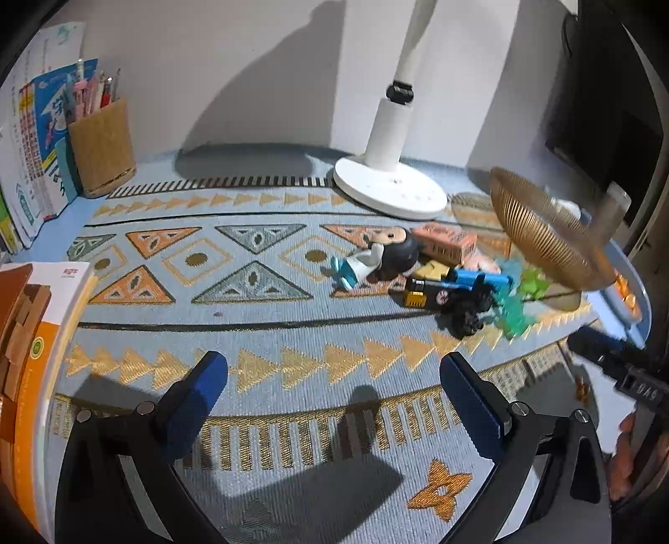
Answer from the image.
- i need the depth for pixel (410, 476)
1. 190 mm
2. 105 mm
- 2. 105 mm
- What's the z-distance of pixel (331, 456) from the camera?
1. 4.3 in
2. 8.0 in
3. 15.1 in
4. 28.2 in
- 1. 4.3 in
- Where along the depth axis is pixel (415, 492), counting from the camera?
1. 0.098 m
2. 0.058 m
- 1. 0.098 m
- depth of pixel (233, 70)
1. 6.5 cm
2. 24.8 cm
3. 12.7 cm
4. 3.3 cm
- 2. 24.8 cm
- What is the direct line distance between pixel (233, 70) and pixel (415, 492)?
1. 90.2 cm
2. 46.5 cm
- 2. 46.5 cm
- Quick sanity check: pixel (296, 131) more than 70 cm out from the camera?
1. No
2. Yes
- 1. No
